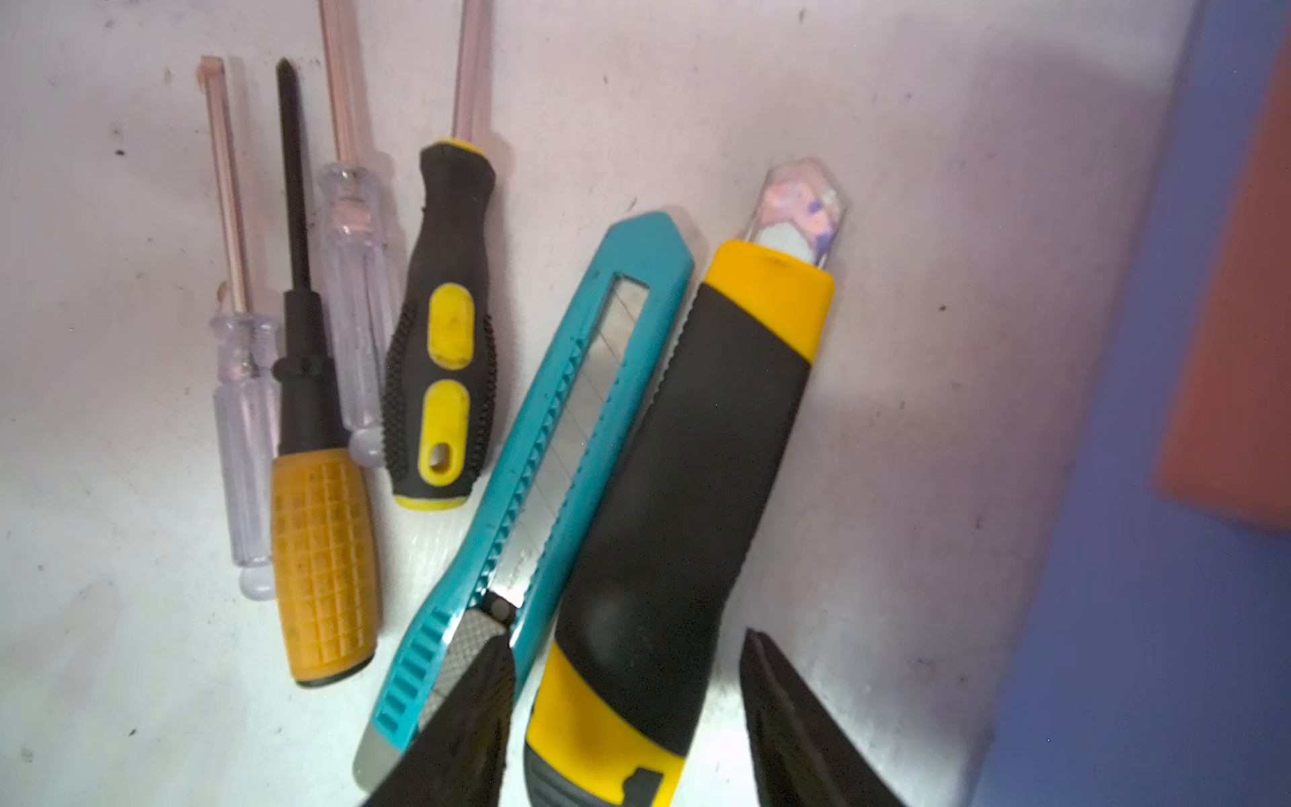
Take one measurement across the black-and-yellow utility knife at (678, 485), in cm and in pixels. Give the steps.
Real size ≈ 3.5 cm
Endpoints: (617, 466), (762, 512)
Size in the image = √((762 − 617)² + (512 − 466)²) = 152 px
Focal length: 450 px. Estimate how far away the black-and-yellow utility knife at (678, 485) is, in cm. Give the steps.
Depth = focal length × real size ÷ size in the image = 450 × 3.5 ÷ 152 = 10.4 cm
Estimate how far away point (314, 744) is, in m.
0.137
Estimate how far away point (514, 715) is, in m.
0.126
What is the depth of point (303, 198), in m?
0.131
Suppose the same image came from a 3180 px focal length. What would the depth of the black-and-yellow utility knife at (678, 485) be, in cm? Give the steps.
Depth = focal length × real size ÷ size in the image = 3180 × 3.5 ÷ 152 = 73.2 cm
